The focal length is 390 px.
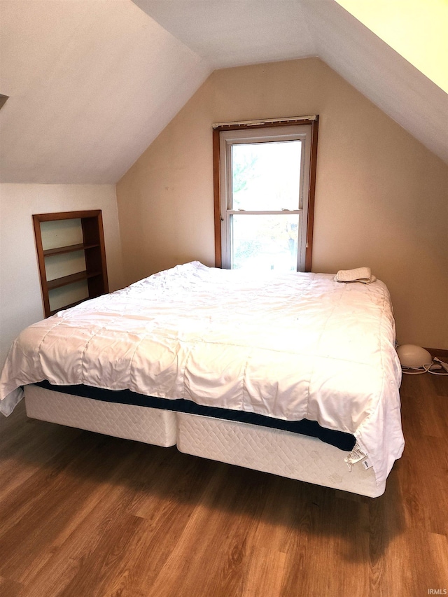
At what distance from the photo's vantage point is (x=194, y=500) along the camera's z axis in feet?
6.01

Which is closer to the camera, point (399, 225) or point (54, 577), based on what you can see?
point (54, 577)

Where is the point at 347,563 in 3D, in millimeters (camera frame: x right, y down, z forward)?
(476, 1020, 1502)

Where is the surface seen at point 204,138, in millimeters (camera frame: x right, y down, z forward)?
(-186, -1494, 3631)

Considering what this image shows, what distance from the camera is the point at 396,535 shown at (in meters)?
1.62

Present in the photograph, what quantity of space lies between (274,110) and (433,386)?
8.46 ft

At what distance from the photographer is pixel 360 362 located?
1.62 metres

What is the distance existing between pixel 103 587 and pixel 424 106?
2602 mm

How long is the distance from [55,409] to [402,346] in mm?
2657

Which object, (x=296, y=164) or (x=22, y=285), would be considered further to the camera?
(x=296, y=164)

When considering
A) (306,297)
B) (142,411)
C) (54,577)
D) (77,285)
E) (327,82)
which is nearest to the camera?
(54,577)

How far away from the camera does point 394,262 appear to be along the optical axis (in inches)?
131

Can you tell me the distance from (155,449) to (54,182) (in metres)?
2.30

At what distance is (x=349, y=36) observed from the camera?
1.97 m

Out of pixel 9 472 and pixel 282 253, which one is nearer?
pixel 9 472

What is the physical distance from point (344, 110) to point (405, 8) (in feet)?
5.79

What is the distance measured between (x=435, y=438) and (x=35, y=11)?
10.1ft

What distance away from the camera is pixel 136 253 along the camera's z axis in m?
4.11

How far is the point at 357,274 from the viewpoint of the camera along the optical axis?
3074mm

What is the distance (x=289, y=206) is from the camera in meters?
3.59

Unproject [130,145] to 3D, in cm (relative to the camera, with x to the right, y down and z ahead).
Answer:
(-85, -139, 354)

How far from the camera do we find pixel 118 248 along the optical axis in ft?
13.5

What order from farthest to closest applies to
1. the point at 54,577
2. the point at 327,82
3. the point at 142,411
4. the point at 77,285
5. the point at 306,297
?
the point at 77,285 > the point at 327,82 > the point at 306,297 > the point at 142,411 > the point at 54,577
